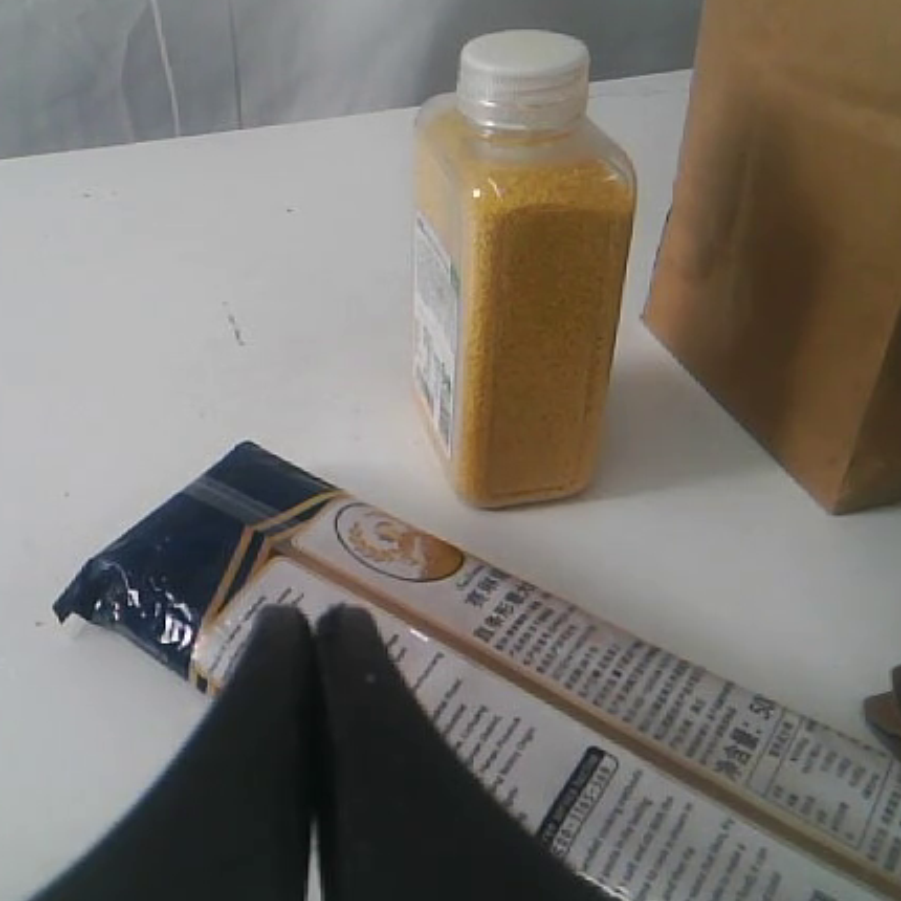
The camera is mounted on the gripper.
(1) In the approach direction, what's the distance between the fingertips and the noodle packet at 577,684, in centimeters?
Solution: 13 cm
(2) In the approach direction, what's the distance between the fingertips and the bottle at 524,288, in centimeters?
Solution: 21 cm
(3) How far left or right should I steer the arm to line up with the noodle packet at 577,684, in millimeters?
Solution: Right: 71 mm
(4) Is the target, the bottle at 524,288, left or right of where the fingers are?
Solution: Right
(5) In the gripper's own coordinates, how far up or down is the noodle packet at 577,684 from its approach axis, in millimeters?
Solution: Down: 92 mm
